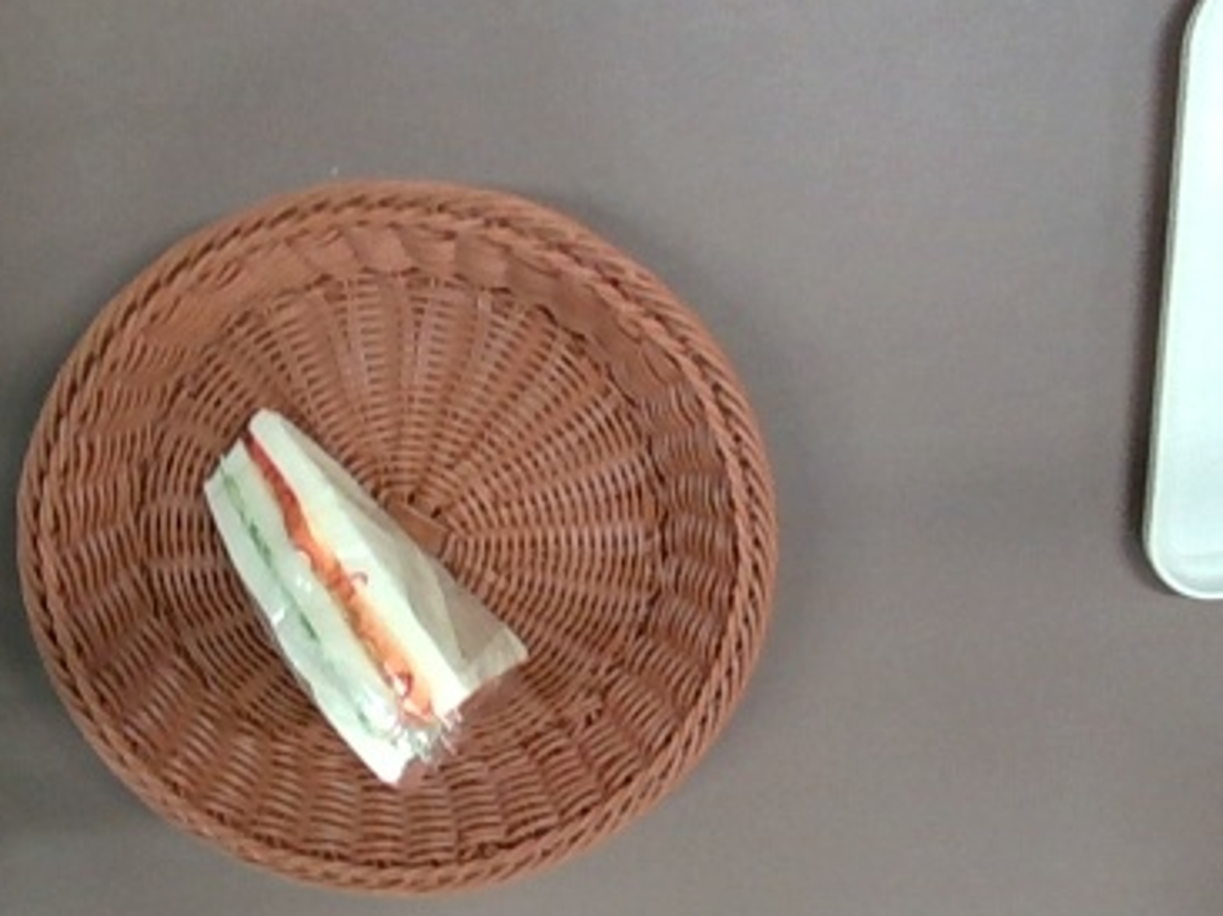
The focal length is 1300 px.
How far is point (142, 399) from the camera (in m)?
0.504
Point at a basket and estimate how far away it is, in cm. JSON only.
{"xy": [519, 389], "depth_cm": 52.2}
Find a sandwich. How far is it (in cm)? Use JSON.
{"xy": [385, 640], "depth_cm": 45.6}
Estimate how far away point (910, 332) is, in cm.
53.6
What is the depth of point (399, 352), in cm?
51.6
